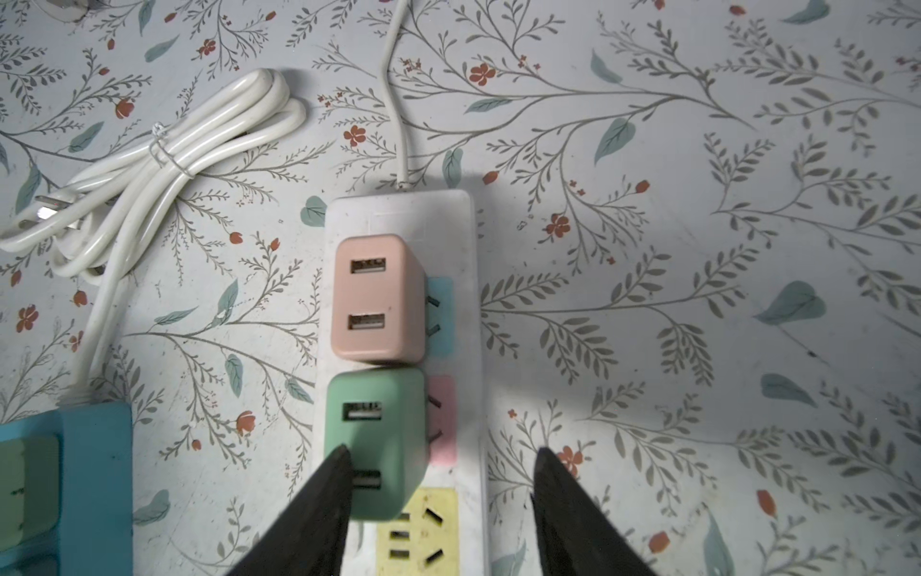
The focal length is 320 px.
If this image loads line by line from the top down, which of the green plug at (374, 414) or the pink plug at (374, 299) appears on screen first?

the pink plug

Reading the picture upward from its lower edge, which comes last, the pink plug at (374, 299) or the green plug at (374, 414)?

the pink plug

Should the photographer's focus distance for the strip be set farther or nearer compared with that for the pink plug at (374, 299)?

farther

